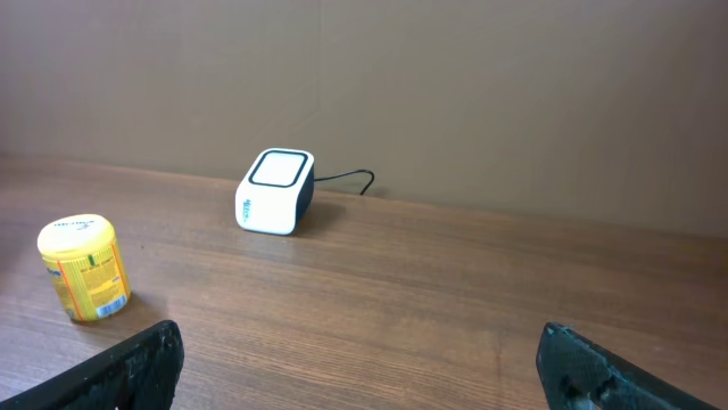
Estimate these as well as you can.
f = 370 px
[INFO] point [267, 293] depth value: 40.6 centimeters
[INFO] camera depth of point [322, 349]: 33.6 centimeters
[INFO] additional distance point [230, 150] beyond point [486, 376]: 37.7 centimeters
